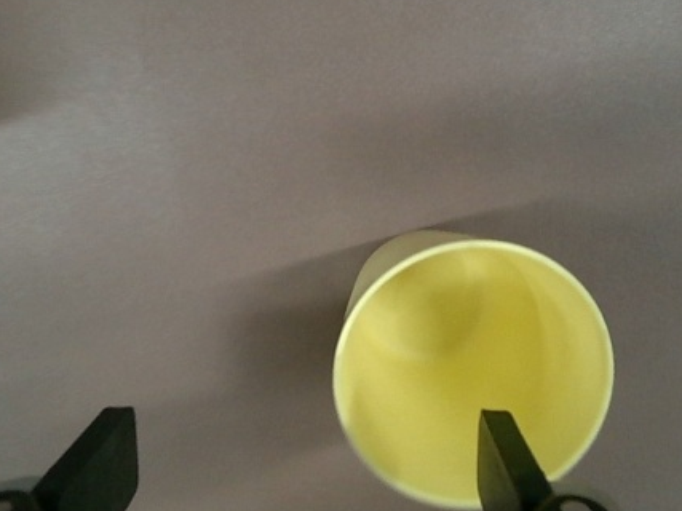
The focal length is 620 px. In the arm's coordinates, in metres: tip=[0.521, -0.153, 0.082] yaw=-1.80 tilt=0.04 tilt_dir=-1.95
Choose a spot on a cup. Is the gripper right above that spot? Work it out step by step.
Cup: at (468, 361)
Where the gripper would land: (312, 350)
Error right in the picture ≈ 0.060 m
Error up in the picture ≈ -0.001 m
Picture right, in the arm's axes = (cos(yaw), sin(yaw)) = (cos(-1.80), sin(-1.80)) = (-0.227, -0.974)
Picture up, in the arm's axes = (-sin(yaw), cos(yaw)) = (0.974, -0.227)
Move = error right × picture right + error up × picture up = 0.060 × (-0.227, -0.974) + (-0.001) × (0.974, -0.227) = (-0.015, -0.058) m
Target = tip + move = (0.521, -0.153) + (-0.015, -0.058) = (0.506, -0.211) m
Distance to move = √((-0.015)² + (-0.058)²) = 0.060 m
Lined up (within 0.02 m)? 0.060 ≥ 0.02, so no
